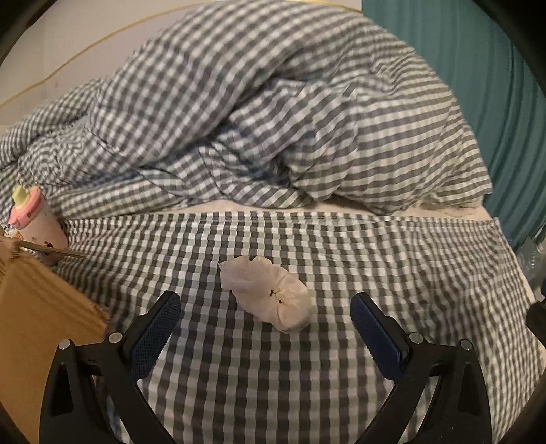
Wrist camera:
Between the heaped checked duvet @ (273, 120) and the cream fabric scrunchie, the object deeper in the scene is the heaped checked duvet.
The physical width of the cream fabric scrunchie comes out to 5.6 cm.
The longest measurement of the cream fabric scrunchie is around 10.6 cm.
